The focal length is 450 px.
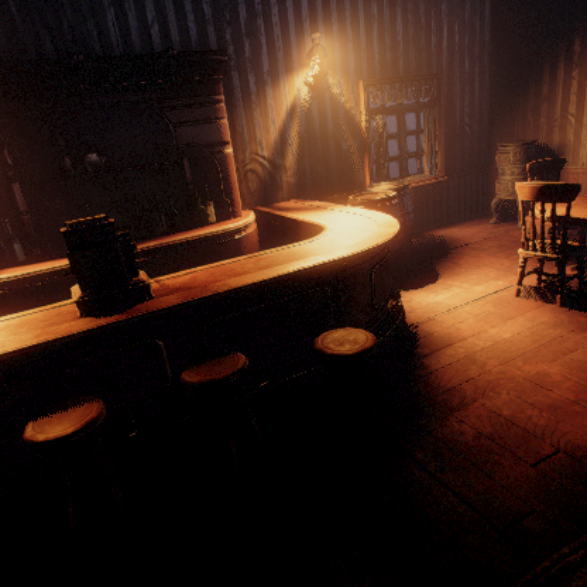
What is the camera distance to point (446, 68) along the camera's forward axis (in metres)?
7.12

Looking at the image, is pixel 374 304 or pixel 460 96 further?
pixel 460 96

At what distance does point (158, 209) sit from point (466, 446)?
4.06 m

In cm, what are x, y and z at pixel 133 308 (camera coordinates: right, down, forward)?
(-107, 10, 302)

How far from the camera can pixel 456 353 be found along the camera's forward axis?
3.88m

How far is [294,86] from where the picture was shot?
6041mm

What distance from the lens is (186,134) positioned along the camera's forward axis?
5.18 meters

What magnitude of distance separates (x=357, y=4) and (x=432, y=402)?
5.57 m

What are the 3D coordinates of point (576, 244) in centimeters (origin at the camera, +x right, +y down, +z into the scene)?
(286, -50, 455)

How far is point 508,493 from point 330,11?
6.05m

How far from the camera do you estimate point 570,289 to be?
15.7ft

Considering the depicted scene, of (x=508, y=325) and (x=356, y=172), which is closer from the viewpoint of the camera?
(x=508, y=325)

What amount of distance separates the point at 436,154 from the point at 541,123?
1607 millimetres

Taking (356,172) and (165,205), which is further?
(356,172)

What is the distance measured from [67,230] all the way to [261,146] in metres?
3.69

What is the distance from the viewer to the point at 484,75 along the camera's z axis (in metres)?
7.52

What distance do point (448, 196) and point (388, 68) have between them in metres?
2.39

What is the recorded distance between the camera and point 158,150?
5407mm

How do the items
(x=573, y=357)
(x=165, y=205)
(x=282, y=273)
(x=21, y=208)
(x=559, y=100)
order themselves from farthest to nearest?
1. (x=559, y=100)
2. (x=165, y=205)
3. (x=21, y=208)
4. (x=573, y=357)
5. (x=282, y=273)

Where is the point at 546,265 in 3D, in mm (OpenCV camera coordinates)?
(3109, -341, 5529)

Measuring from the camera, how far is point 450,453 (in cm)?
279

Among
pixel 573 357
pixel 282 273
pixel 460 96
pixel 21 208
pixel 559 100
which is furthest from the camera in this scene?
pixel 460 96

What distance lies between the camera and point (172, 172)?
219 inches
